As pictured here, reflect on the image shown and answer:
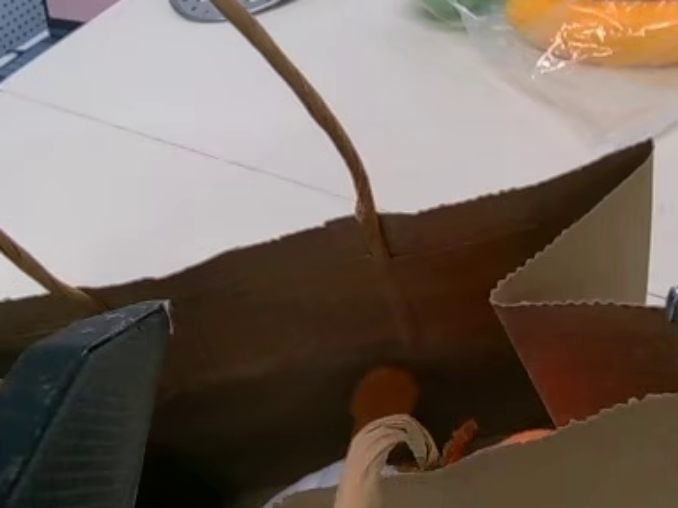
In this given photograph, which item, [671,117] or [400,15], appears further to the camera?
[400,15]

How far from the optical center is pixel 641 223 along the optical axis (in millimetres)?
153

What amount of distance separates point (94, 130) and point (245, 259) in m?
0.420

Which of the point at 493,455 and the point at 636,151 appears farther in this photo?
the point at 636,151

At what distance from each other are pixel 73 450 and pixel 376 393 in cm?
17.3

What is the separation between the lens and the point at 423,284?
196 millimetres

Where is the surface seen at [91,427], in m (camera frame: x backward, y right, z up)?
(-0.074, -0.026, -0.018)

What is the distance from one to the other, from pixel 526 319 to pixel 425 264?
74 millimetres

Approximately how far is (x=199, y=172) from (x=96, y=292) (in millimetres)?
305

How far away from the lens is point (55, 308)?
18.8 cm

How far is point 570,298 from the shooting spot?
0.133 m

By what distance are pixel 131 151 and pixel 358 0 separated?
223 mm

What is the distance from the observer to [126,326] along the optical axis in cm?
8.8

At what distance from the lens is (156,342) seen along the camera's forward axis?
0.098 m

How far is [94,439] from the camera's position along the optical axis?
75 millimetres

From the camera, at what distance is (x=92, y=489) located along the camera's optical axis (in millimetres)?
74

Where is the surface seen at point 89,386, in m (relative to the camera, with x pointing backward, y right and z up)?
(-0.075, -0.027, -0.014)

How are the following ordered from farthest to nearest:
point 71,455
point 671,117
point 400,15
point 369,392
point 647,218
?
point 400,15 → point 671,117 → point 369,392 → point 647,218 → point 71,455

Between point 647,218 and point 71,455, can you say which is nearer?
point 71,455

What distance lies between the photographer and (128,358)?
0.286 feet

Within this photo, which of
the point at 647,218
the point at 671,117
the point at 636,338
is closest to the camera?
the point at 636,338

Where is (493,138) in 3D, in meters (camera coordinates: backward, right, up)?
(-0.407, 0.090, 0.068)
